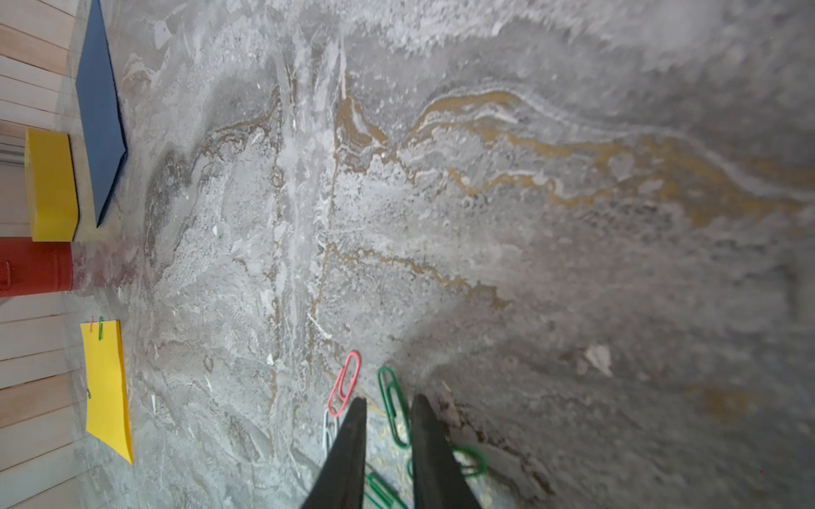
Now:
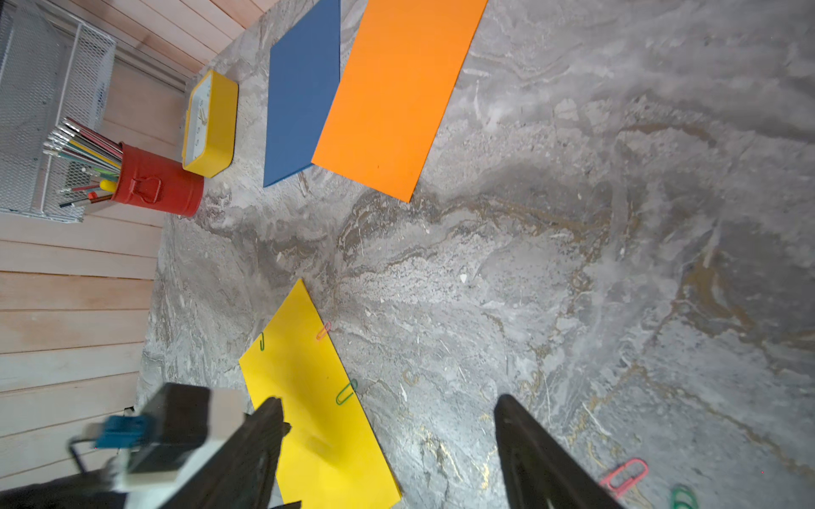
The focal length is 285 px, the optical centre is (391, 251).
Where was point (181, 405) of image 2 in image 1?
moved
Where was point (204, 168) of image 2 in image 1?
[52, 232]
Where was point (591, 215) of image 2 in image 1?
[268, 100]
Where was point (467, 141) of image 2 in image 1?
[188, 84]
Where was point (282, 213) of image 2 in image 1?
[112, 245]
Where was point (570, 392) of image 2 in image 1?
[298, 307]
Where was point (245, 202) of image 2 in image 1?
[93, 250]
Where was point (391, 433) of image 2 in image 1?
[210, 434]
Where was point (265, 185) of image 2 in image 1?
[98, 223]
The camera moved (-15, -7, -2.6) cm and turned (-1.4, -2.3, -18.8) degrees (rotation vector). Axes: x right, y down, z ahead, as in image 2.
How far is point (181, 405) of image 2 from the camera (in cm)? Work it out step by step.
Match in image 1: it moved, so can't triangulate
Depth ≈ 15.3 cm
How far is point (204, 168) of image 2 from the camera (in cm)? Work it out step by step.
Match in image 1: (52, 232)
Lens distortion: small
Corrected for the turn = (52, 232) rotated by (1.4, 2.3, 18.8) degrees = (100, 124)
Parallax in x = 100 − 204 = -104 px
Pixels from centre = 100 − 391 = -291 px
Depth = (focal length × move right − pixels from centre × move ahead) ÷ parallax = (285 × (-15) − (-291) × (-2.6)) ÷ (-104) = (-4275 − 756.6) ÷ (-104) = -5031.6 ÷ (-104) = 48.4 cm
